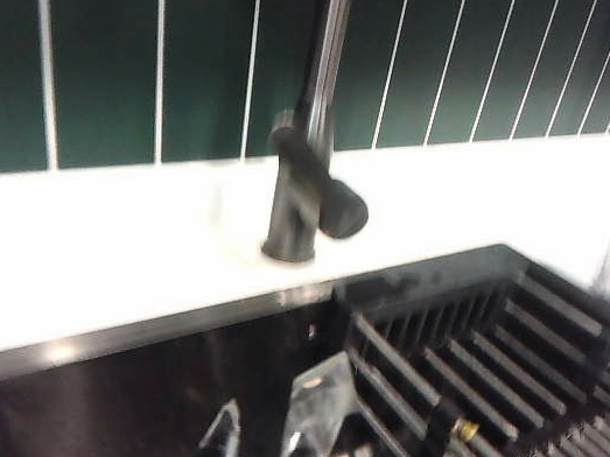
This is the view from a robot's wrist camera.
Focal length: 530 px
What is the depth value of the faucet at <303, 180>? 34.3 cm
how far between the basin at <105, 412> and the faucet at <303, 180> 19.2 cm
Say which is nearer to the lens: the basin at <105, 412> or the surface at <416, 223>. The basin at <105, 412>
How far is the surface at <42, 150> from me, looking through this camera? 38.2 cm
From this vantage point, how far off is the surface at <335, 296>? 39.9 cm
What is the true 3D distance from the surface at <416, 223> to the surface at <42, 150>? 35.3 cm
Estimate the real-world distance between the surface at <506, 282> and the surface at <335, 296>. 18.4 cm
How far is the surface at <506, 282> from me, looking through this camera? 48.5 cm
